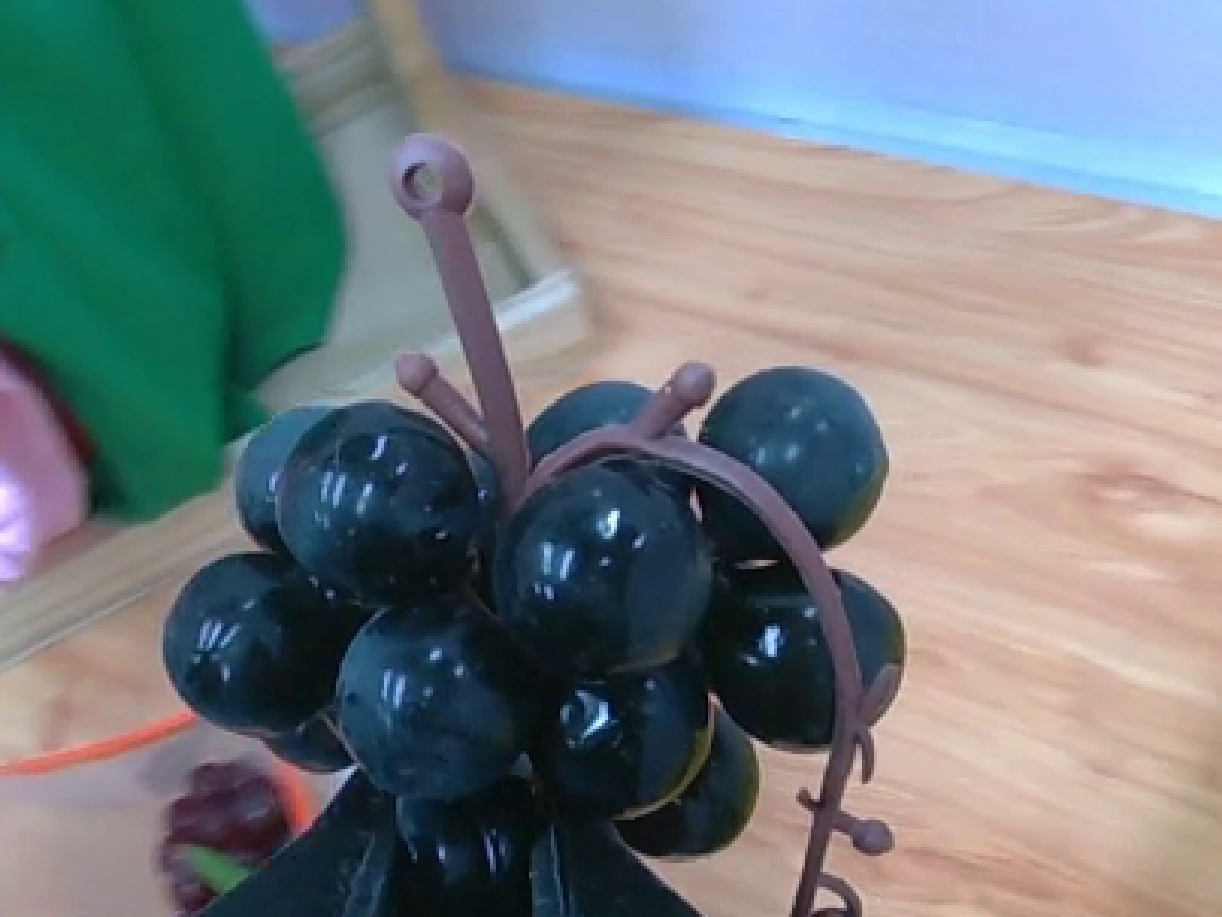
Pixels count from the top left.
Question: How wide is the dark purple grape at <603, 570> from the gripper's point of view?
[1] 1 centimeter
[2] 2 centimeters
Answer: [2] 2 centimeters

